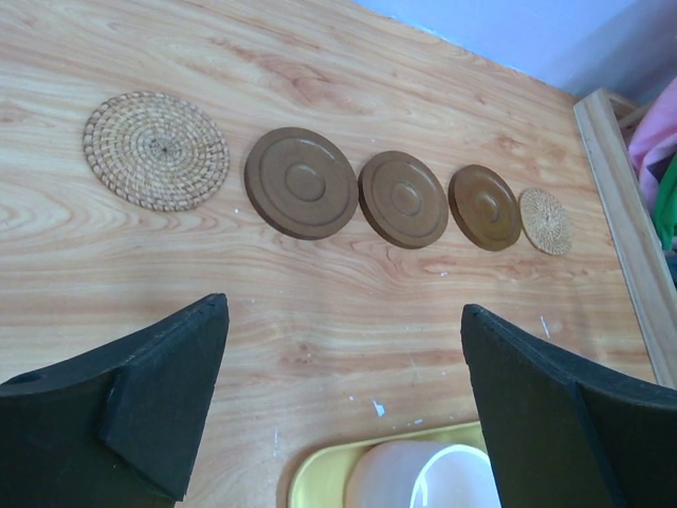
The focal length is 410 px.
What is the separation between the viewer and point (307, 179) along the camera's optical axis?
1.258ft

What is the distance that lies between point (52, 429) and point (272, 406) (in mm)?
264

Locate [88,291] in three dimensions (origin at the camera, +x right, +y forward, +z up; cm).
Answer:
(-17.4, 27.8, -2.3)

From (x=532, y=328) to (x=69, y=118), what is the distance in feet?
1.62

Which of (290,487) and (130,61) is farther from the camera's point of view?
(130,61)

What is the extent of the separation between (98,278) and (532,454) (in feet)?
0.94

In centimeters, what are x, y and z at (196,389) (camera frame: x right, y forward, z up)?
(-4.4, 12.1, -3.9)

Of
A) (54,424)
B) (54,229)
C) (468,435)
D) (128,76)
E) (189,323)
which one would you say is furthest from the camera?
(468,435)

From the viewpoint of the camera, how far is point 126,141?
318 millimetres

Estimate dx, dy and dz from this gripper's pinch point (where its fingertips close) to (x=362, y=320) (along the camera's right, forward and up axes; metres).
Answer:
(0.016, 0.223, -0.037)

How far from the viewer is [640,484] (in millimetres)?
61

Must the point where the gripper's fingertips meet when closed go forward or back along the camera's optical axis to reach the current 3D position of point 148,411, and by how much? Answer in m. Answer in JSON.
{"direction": "back", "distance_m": 0.057}

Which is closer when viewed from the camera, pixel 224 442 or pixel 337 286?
pixel 224 442

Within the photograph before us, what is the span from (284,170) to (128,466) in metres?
0.31

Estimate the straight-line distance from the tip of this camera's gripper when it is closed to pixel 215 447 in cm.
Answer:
19.7

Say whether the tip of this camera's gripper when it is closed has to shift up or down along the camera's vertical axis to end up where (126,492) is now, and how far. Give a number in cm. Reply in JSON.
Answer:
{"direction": "down", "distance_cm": 3.0}

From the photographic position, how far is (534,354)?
9.6cm

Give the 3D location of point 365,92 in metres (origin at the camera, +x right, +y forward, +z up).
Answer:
(0.023, 0.470, 0.188)

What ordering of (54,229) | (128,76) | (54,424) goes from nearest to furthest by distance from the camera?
1. (54,424)
2. (54,229)
3. (128,76)

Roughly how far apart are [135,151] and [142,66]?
88 mm

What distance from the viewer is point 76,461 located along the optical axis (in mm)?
68

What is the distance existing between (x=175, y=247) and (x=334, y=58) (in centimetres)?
28.8

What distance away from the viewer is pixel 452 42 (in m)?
0.59

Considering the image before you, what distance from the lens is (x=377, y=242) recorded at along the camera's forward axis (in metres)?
0.41

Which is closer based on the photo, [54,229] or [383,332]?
[54,229]

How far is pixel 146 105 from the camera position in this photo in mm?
335

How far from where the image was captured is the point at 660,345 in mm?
563
